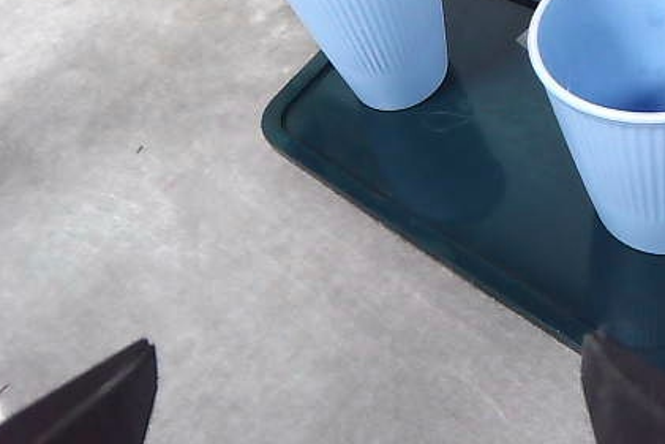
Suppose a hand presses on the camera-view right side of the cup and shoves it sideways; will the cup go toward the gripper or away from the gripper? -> toward the gripper
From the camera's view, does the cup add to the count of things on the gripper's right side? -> yes
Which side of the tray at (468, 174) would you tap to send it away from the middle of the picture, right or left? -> left
